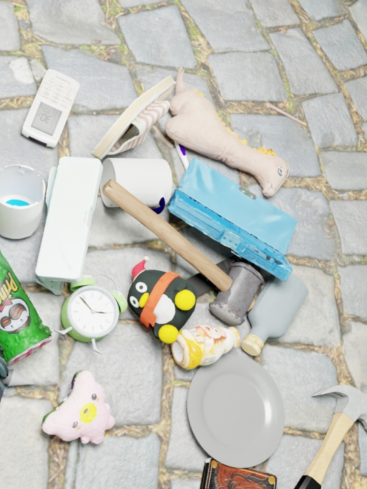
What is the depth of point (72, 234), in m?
0.90
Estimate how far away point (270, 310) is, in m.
1.05
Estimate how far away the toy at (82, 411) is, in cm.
87.9
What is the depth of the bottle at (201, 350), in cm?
99.0
